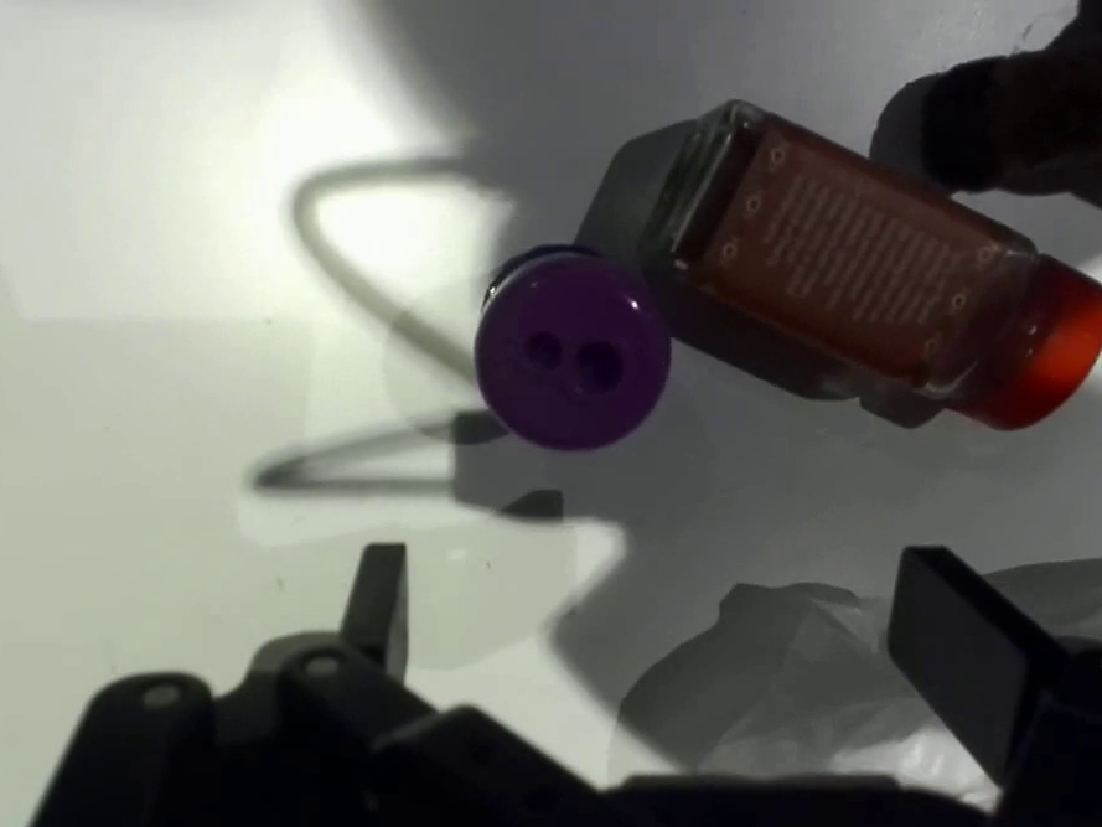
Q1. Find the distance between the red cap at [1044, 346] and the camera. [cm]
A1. 21.7cm.

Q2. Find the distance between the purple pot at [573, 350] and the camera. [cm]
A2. 20.5cm.

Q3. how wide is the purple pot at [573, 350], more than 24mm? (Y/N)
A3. Y.

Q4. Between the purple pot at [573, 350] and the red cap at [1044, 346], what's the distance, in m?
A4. 0.114m.

